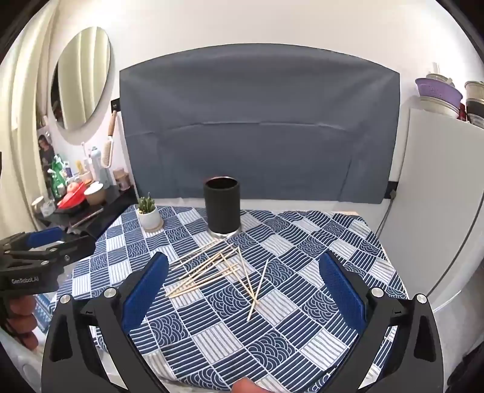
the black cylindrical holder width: 0.101 m
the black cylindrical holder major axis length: 0.187 m
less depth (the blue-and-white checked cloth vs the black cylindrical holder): the blue-and-white checked cloth
